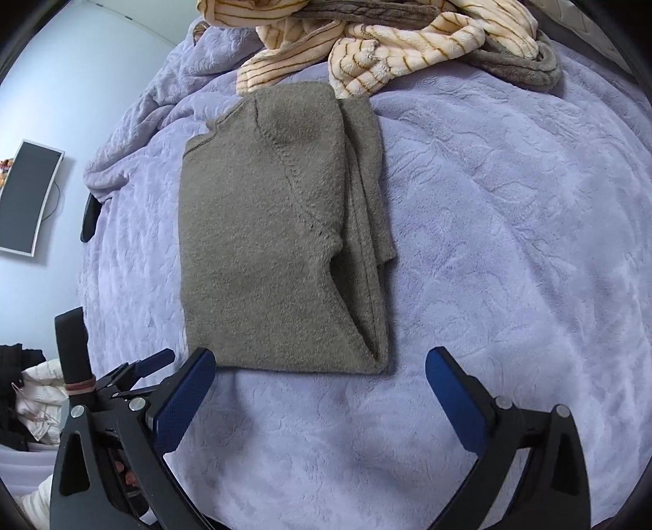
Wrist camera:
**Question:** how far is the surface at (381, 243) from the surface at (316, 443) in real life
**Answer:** The distance is about 0.145 m.

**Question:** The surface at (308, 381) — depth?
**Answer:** The camera is 0.165 m from the surface at (308, 381).

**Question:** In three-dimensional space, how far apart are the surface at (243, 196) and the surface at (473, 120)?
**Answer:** Estimated: 0.181 m.

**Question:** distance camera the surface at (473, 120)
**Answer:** The surface at (473, 120) sits about 0.127 m away.

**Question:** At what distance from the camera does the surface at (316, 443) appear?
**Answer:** Its depth is about 0.151 m.

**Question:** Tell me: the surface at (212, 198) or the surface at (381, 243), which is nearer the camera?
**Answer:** I'd say the surface at (381, 243).

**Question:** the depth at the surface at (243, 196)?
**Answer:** About 0.178 m.

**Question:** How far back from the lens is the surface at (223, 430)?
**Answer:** The depth is 0.189 m.

